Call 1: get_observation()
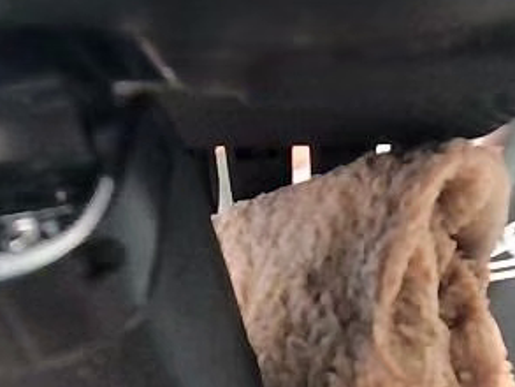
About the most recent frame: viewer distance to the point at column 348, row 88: 6 centimeters
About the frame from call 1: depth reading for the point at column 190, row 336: 7 centimeters
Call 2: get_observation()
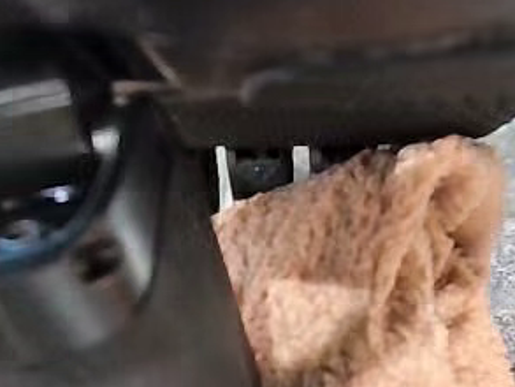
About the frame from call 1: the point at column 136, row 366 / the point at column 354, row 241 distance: 4 centimeters
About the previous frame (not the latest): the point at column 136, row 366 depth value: 6 centimeters
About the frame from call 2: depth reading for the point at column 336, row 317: 8 centimeters
